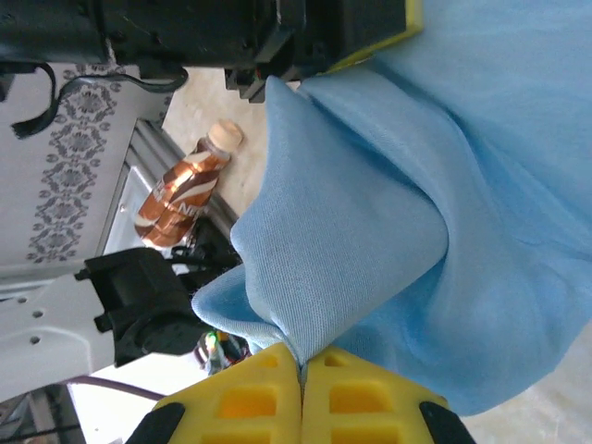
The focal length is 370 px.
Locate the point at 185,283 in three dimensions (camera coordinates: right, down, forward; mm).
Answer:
(-99, 52, 327)

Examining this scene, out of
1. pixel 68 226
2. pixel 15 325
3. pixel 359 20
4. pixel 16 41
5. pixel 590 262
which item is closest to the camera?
pixel 16 41

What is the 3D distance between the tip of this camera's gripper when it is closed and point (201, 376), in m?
0.393

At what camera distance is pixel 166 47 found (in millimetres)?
140

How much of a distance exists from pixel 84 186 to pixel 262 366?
569 millimetres

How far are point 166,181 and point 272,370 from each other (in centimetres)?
34.7

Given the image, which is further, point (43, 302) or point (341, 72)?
point (43, 302)

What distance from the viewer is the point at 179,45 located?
5.54 inches

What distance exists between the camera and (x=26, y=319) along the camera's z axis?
0.770 feet

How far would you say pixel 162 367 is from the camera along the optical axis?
49.3 cm

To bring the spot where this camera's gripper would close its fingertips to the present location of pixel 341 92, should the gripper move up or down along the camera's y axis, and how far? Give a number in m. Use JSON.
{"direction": "up", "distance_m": 0.088}

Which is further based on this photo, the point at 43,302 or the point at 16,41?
the point at 43,302

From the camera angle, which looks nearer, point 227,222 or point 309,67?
point 309,67

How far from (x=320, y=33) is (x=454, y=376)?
15.0cm

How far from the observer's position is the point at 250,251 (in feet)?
0.303

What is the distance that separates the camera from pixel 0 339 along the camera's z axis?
22.0 cm

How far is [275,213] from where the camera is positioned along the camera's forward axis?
0.097 meters

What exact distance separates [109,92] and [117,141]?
7.7 cm

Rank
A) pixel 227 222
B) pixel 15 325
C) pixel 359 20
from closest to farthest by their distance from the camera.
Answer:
pixel 359 20 < pixel 15 325 < pixel 227 222

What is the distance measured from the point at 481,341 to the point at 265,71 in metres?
0.150

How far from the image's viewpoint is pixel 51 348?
23.2cm

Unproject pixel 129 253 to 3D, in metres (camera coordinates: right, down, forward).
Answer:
(-0.138, 0.023, 0.300)

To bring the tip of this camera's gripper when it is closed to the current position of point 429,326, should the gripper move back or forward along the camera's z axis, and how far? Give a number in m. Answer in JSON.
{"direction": "forward", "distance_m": 0.047}

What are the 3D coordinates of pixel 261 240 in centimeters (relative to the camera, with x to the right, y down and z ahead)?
(-0.9, 0.4, 9.3)

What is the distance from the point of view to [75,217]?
1.861 feet

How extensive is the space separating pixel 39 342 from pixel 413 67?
10.93 inches

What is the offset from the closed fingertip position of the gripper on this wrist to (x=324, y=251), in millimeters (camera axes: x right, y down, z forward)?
(7, -29, 2)
